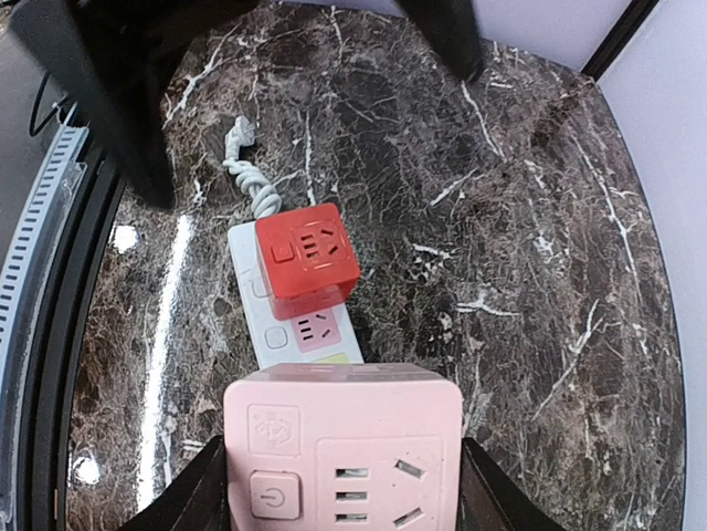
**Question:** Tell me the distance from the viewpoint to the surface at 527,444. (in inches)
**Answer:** About 12.0 in from the camera.

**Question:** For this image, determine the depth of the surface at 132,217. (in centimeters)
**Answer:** It's 33.2 cm away.

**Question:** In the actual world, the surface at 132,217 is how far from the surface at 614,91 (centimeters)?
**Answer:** About 81.4 cm.

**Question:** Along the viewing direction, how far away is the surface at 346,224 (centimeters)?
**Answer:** 36.2 cm from the camera.

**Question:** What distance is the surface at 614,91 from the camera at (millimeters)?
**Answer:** It's roughly 545 mm from the lens.

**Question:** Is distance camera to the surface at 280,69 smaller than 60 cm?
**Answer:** yes

